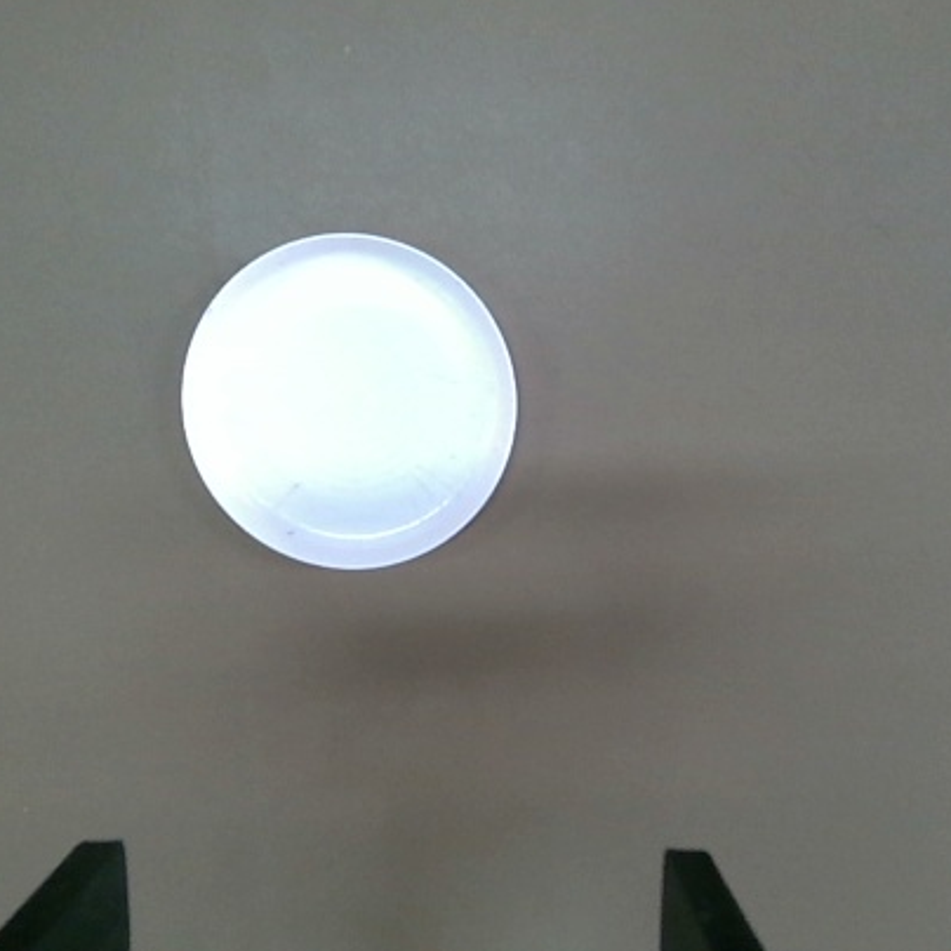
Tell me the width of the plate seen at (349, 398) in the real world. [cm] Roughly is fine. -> 19
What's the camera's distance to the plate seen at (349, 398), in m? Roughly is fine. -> 0.52
